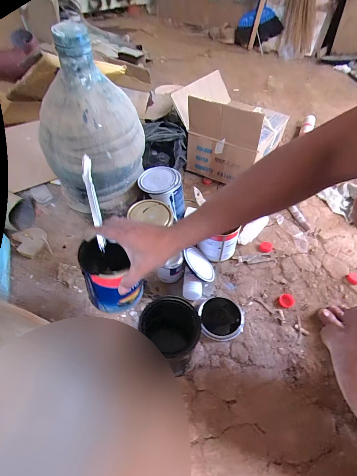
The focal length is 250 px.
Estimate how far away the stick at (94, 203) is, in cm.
45.1
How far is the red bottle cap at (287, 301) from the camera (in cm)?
60.7
